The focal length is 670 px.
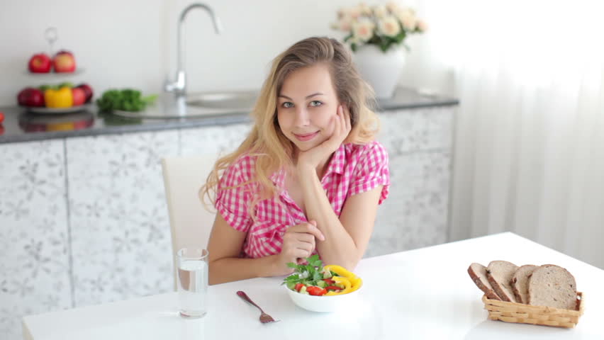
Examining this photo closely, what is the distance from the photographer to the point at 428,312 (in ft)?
4.10

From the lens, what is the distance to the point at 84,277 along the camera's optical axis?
92.8 inches

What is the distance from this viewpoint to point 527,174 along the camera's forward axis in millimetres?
2697

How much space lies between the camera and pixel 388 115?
9.10ft

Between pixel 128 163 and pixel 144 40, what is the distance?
746 millimetres

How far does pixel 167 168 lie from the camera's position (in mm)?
1734

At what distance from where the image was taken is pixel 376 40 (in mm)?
2918

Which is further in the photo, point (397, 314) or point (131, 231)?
point (131, 231)

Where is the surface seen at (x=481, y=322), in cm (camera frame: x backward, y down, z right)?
(-122, 28, 32)

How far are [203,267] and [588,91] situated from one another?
69.1 inches

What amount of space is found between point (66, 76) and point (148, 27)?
0.41 metres

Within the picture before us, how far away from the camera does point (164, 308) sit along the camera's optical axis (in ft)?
4.09

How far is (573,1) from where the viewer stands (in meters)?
2.43

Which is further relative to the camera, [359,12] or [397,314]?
[359,12]

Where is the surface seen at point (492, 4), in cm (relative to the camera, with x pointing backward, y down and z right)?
(-277, -68, 78)

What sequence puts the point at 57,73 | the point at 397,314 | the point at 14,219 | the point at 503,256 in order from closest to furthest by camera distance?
the point at 397,314, the point at 503,256, the point at 14,219, the point at 57,73

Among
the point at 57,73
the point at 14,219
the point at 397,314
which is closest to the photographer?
the point at 397,314

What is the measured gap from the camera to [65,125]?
7.60ft

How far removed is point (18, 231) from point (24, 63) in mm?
798

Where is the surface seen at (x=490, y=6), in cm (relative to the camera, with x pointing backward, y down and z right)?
(-278, -68, 78)

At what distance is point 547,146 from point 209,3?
1.53 metres

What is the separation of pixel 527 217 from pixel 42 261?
1850mm
